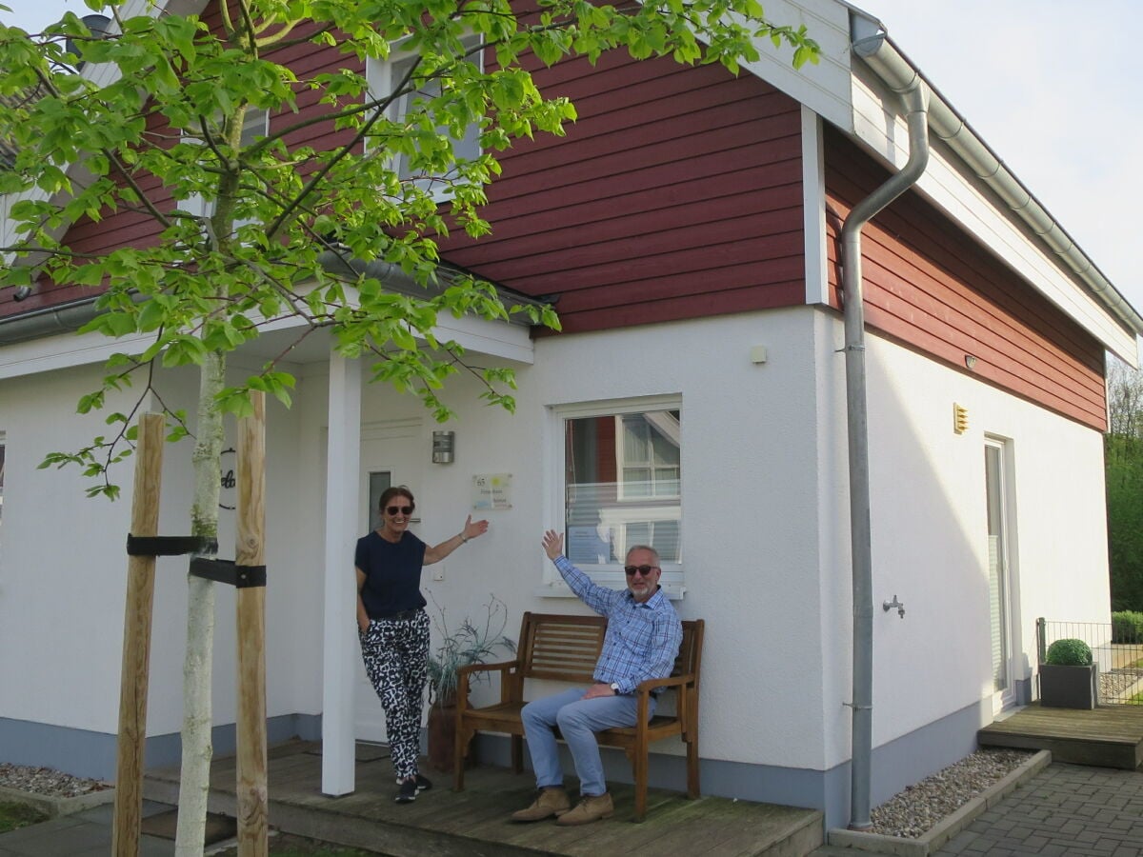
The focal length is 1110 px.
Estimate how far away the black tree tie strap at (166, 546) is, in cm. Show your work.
Opposite edges: (126, 545), (218, 548)
True span ≈ 31.6 cm
Apparent span = sqrt((218 - 126)^2 + (548 - 545)^2) = 92 px
Depth = focal length * true span / apparent span = 1110 * 31.6 / 92 = 381.3 cm
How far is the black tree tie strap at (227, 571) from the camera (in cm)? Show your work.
Opposite edges: (189, 567), (266, 579)
True span ≈ 25.4 cm
Apparent span = sqrt((266 - 189)^2 + (579 - 567)^2) = 78 px
Depth = focal length * true span / apparent span = 1110 * 25.4 / 78 = 361.5 cm
